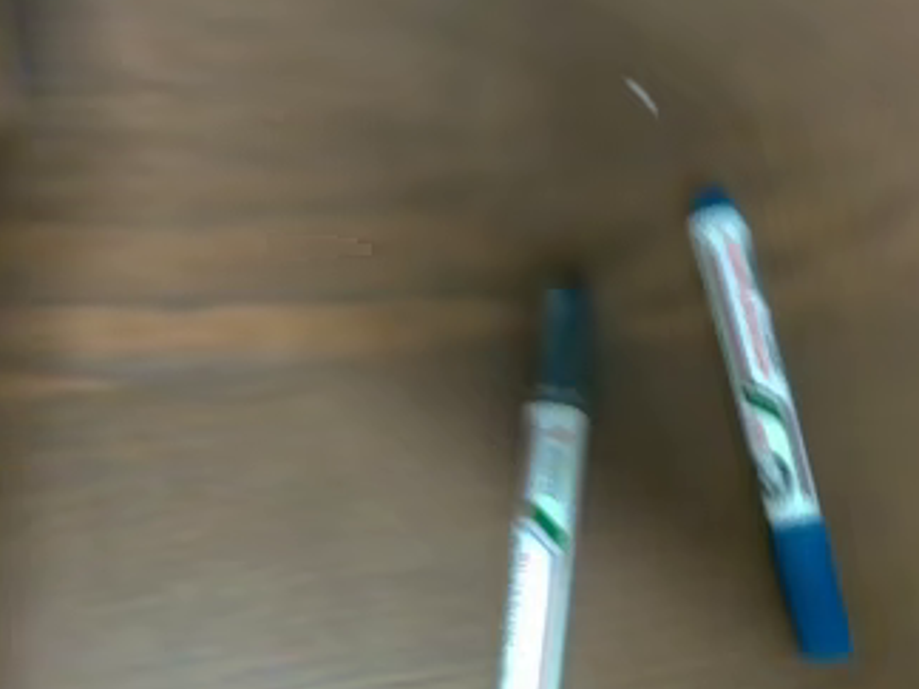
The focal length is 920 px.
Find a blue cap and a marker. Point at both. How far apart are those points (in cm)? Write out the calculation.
Blue cap: at (798, 540), depth ≈ 26.1 cm
Marker: at (719, 225), depth ≈ 27.4 cm
Offset in the image plane ≈ 9.4 cm
Depth offset = 27.4 − 26.1 = 1.3 cm
Total distance = √(offset in the image plane² + depth offset²) = √(9.4² + 1.3²) = 9.5 cm
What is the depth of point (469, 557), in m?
0.258
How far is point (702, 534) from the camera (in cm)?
26.9
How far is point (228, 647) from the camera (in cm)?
24.5
